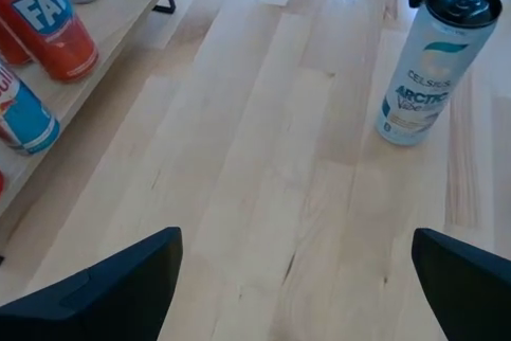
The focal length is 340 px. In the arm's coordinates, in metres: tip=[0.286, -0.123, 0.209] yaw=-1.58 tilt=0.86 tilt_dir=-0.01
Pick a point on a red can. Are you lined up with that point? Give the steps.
Red can: at (34, 9)
Where the gripper would land if it went straight down: (277, 325)
Offset right in the image ≈ -0.218 m
Offset up in the image ≈ 0.250 m
Image right, in the arm's axes = (cos(yaw), sin(yaw)) = (cos(-1.58), sin(-1.58)) = (-0.009, -1.000)
Image up, in the arm's axes = (-sin(yaw), cos(yaw)) = (1.000, -0.009)
Move = offset right × image right + offset up × image up = -0.218 × (-0.009, -1.000) + 0.250 × (1.000, -0.009) = (0.252, 0.216) m
Target = tip + move = (0.286, -0.123) + (0.252, 0.216) = (0.538, 0.093) m
Length of the move = √(0.252² + 0.216²) = 0.332 m
Lined up (within 0.02 m)? 0.332 ≥ 0.02, so no
